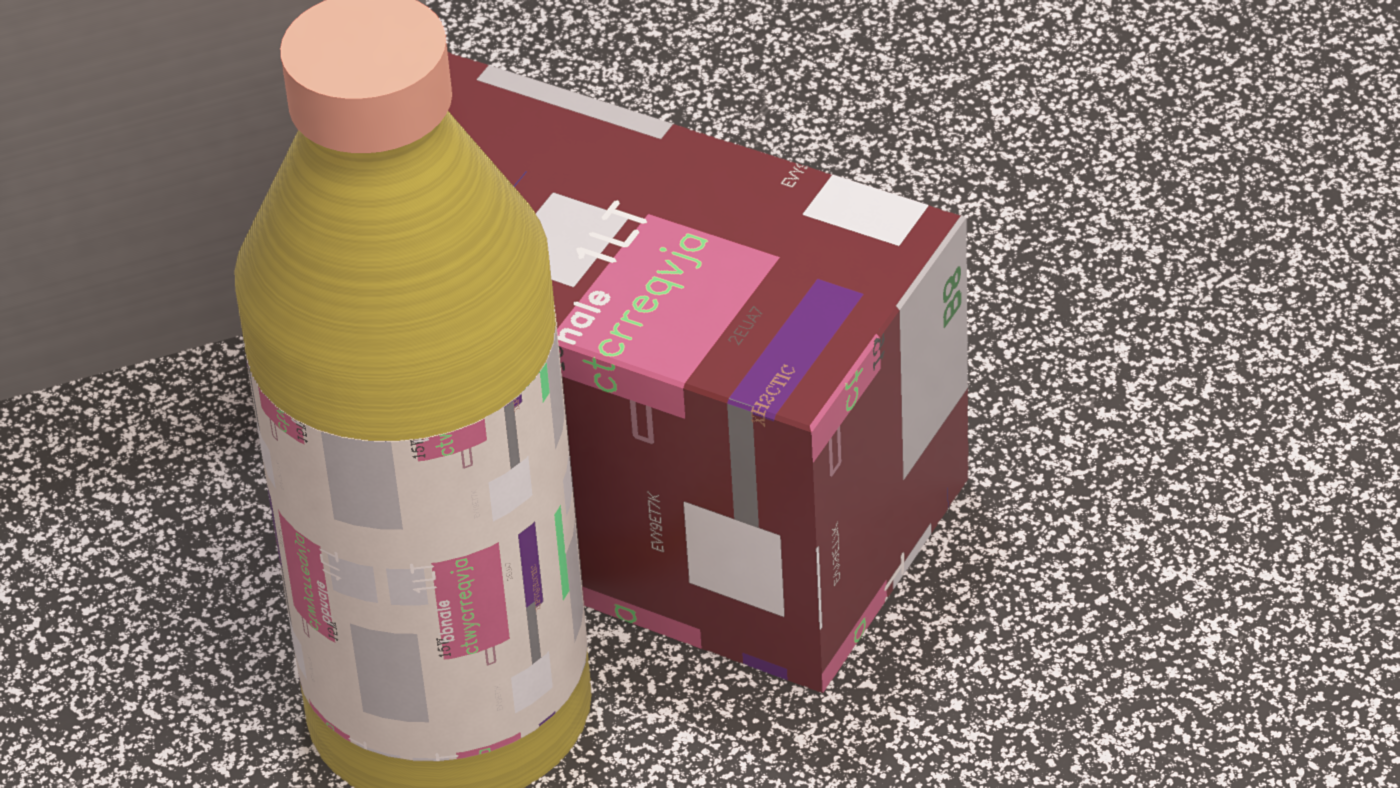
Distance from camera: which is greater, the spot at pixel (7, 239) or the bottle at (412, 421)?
spot at pixel (7, 239)
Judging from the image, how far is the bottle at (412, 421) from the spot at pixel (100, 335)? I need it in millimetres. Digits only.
186
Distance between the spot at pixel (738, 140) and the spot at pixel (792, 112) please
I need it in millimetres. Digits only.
16
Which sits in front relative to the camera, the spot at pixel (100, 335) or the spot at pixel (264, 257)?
spot at pixel (264, 257)
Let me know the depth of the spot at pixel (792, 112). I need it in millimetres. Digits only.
1064
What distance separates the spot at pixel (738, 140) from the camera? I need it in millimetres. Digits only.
1058
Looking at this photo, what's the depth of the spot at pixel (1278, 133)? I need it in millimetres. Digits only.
1050
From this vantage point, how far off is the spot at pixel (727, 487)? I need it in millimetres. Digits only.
901
